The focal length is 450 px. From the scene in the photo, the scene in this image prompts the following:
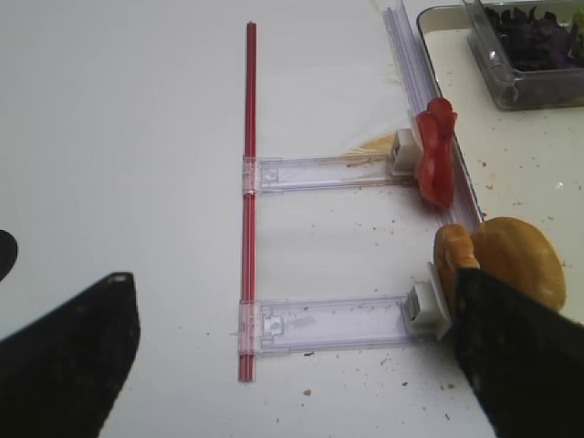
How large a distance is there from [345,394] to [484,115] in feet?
0.956

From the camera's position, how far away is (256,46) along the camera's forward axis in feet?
1.671

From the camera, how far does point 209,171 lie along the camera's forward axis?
1.356 feet

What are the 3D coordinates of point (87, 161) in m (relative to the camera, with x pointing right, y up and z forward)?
(-0.195, 0.035, 0.426)

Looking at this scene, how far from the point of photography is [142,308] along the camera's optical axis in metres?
0.343

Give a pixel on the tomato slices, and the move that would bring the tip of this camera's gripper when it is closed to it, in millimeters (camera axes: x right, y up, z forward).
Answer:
(435, 151), offset (110, 64, 228)

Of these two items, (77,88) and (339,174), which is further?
(77,88)

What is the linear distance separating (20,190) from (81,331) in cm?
38.1

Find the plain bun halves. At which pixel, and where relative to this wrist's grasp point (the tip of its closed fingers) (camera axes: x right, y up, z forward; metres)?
(500, 260), offset (0.126, -0.011, 0.155)

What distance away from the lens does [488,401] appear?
0.338ft

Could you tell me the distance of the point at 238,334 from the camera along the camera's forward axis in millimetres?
329

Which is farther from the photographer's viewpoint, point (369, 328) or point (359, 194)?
point (359, 194)

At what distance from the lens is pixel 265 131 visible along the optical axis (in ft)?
1.434

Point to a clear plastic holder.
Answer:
[328, 320]

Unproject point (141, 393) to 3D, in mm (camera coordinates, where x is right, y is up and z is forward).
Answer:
(-104, -134, 309)

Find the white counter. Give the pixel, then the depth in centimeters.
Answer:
[119, 137], 44.2 centimeters

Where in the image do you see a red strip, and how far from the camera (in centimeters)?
(247,201), 39.3 centimeters

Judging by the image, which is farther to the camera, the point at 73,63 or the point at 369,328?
the point at 73,63

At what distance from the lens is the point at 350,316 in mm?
333

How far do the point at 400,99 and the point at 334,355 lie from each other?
264mm

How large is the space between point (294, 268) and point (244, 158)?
12.3cm

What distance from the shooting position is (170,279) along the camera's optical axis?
0.355m
